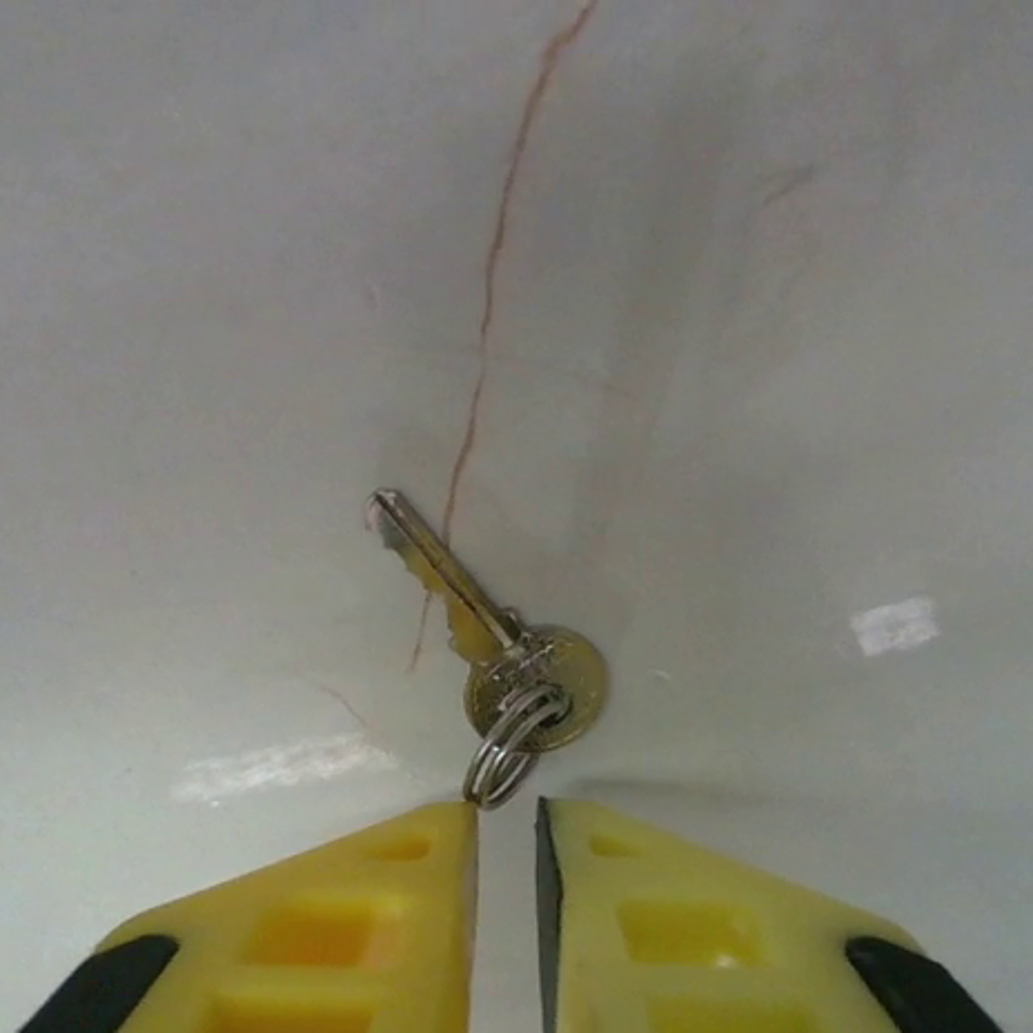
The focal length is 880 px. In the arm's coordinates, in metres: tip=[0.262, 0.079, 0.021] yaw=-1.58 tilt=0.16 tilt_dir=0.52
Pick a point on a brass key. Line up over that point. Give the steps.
Brass key: pixel (515, 657)
Where the gripper would land: (516, 804)
Error right in the image ≈ 0.000 m
Error up in the image ≈ 0.019 m
Image right, in the arm's axes = (cos(yaw), sin(yaw)) = (cos(-1.58), sin(-1.58)) = (-0.009, -1.000)
Image up, in the arm's axes = (-sin(yaw), cos(yaw)) = (1.000, -0.009)
Move = error right × image right + error up × image up = 0.000 × (-0.009, -1.000) + 0.019 × (1.000, -0.009) = (0.019, 0.000) m
Target = tip + move = (0.262, 0.079) + (0.019, 0.000) = (0.281, 0.079) m
Length of the move = √(0.019² + 0.000²) = 0.019 m
Lined up to begin with (within 0.02 m)? 0.019 < 0.02, so yes
